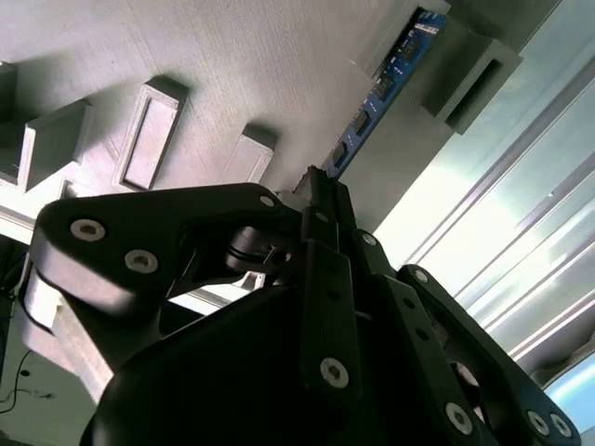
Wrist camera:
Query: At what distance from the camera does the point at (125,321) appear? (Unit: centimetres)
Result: 7.2
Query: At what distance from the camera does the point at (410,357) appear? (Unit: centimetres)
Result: 7.7
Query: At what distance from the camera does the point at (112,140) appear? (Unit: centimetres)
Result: 18.4
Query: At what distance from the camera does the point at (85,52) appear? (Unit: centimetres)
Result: 16.2
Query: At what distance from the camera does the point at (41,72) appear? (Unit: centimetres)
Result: 16.7
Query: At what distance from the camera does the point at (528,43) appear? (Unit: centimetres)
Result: 16.0
